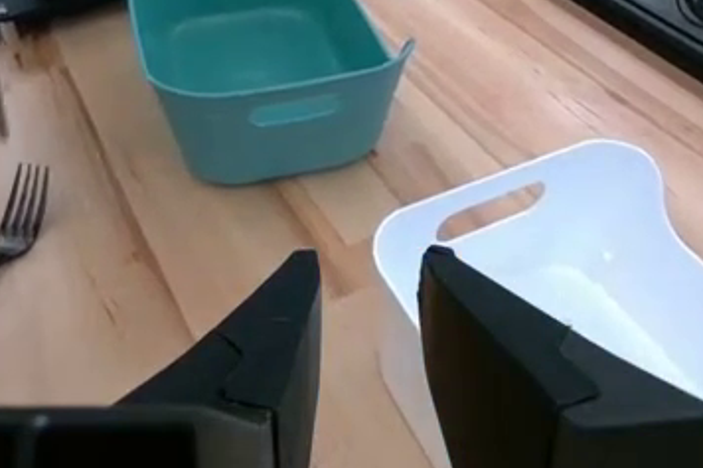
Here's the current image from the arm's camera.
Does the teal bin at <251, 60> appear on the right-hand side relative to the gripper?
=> No.
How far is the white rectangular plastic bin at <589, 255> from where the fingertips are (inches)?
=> It measures 9.8 inches.
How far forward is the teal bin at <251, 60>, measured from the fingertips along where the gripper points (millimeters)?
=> The teal bin at <251, 60>: 362 millimeters.
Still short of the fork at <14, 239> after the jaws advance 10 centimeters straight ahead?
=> Yes.
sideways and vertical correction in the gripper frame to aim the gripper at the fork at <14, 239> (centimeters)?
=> The in-plane displacement from the gripper axis to the fork at <14, 239> amounts to 17.1 centimeters to the left and 10.4 centimeters down.
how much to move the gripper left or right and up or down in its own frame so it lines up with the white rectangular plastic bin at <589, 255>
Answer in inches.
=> To line the gripper up with the white rectangular plastic bin at <589, 255> in its own frame, it should move 5.0 inches to the right and 4.0 inches down.
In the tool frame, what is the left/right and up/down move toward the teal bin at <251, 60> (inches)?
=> To center the teal bin at <251, 60> on the tool axis, the gripper moves 2.2 inches to the left and 1.5 inches down.
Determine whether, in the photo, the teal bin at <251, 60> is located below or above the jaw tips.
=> In the photo, the teal bin at <251, 60> is above the jaw tips.
